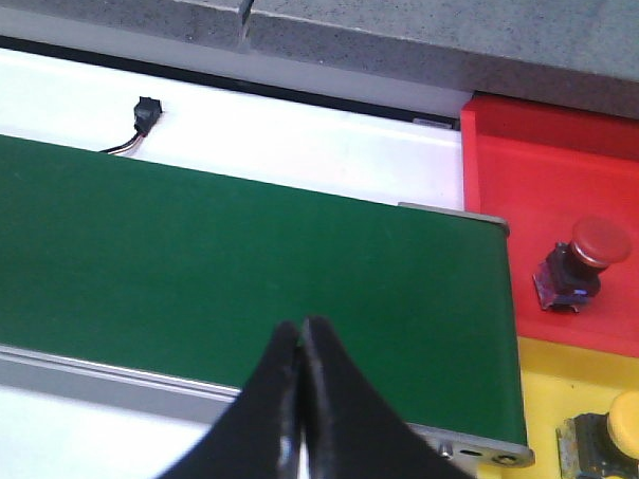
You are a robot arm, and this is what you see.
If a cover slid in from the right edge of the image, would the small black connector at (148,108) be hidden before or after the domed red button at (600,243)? after
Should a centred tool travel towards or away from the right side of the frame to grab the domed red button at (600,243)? towards
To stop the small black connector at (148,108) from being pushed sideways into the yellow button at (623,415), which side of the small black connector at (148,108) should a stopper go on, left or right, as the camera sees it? right
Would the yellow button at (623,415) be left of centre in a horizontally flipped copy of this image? yes
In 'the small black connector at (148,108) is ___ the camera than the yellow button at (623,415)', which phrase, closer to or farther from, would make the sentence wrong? closer to
